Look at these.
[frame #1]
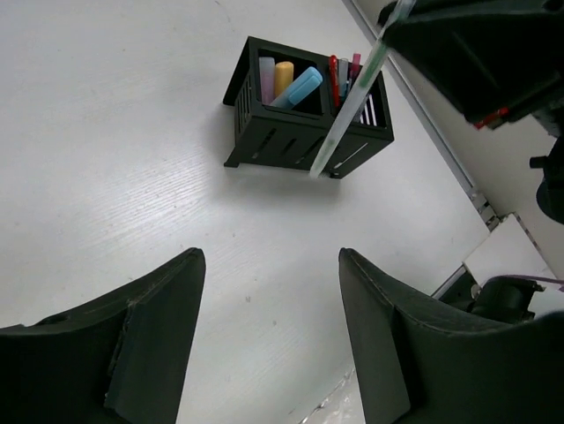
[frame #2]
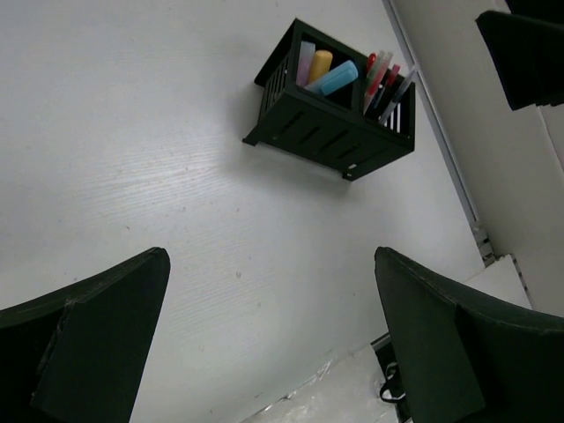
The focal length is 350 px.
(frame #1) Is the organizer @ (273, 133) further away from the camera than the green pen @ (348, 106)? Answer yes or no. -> Yes.
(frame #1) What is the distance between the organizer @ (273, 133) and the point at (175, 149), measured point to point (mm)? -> 142
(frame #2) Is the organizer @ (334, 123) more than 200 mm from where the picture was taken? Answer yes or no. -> Yes.
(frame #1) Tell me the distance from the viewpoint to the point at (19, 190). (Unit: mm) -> 371
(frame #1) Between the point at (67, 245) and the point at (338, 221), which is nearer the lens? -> point at (67, 245)
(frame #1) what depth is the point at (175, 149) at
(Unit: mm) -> 454
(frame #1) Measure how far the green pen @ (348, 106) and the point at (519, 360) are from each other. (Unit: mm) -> 206
